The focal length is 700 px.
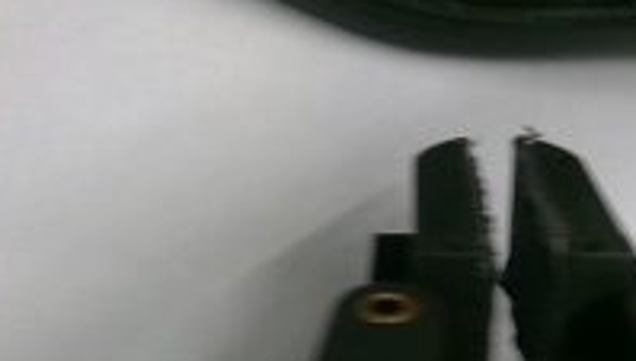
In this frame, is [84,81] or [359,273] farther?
[84,81]

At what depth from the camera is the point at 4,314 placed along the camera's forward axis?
14.5 cm

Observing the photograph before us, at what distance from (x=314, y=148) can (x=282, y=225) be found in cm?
1.8

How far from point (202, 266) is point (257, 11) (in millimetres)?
61

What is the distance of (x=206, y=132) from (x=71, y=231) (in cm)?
3.3

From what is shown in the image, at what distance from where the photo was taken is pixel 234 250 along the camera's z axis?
0.145 metres

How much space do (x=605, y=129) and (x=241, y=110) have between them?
0.081m

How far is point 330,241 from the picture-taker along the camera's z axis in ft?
0.471

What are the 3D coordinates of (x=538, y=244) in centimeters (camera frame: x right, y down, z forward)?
(2.6, 0.8, 7.9)

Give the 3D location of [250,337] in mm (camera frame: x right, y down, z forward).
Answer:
(-12, 30, 138)

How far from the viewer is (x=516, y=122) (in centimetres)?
14.9

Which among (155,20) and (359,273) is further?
(155,20)

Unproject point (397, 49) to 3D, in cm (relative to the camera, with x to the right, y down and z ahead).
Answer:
(1.9, -3.0, 15.8)

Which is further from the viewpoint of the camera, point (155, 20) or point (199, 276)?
point (155, 20)

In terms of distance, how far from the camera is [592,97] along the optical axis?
0.489ft

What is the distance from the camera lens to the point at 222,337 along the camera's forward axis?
13.9 cm

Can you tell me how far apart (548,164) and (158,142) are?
3.58 inches

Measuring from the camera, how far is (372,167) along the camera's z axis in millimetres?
149

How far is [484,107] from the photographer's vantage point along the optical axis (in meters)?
0.151

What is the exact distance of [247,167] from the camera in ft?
0.496
